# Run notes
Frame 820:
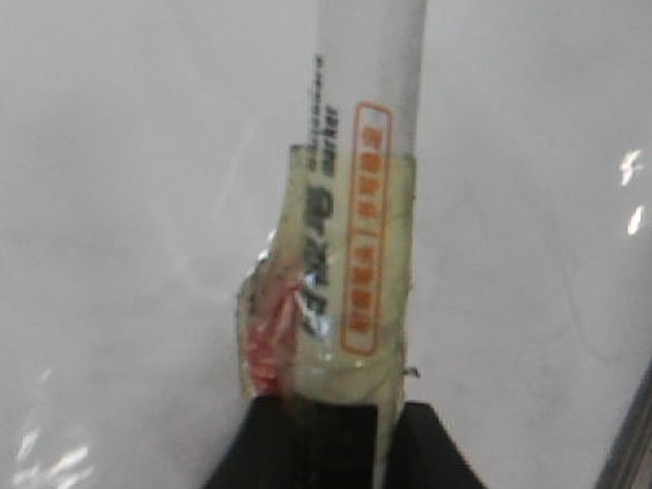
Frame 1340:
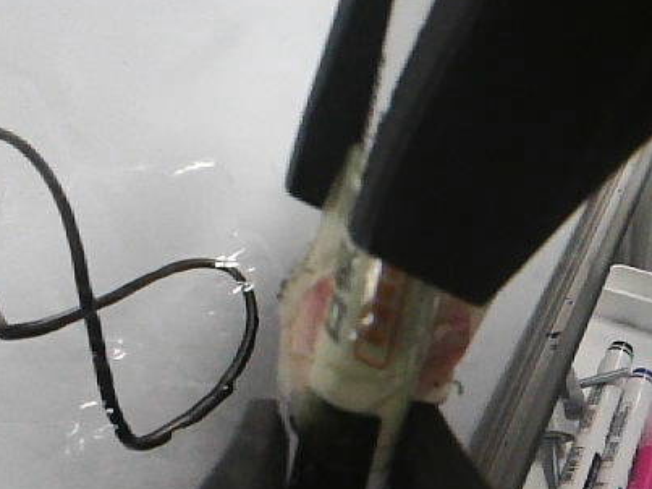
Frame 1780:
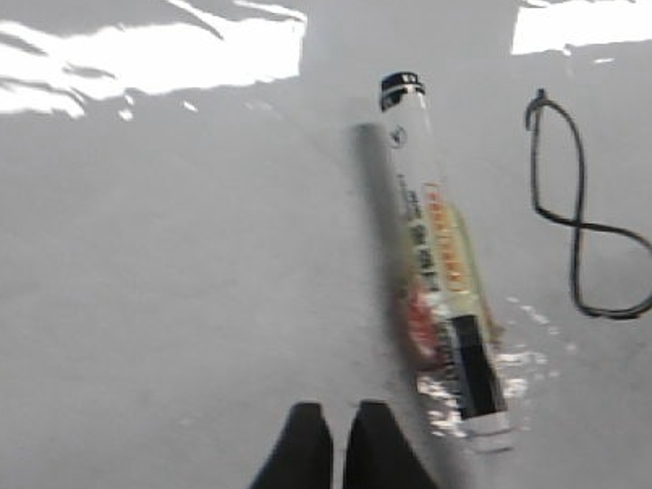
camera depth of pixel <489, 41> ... 12.1 inches
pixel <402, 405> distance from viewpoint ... 9.2 inches
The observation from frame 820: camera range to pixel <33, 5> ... 6.6 inches
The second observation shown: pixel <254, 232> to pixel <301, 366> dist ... 4.5 inches
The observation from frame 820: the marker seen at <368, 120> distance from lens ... 3.8 inches
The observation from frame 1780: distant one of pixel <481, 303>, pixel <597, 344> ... pixel <597, 344>
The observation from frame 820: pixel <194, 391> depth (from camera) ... 6.1 inches
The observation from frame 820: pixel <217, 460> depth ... 6.0 inches
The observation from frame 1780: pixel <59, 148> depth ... 8.3 inches
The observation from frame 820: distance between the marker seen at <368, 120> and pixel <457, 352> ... 4.3 inches
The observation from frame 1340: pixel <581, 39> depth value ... 3.5 inches
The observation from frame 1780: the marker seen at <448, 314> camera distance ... 8.9 inches
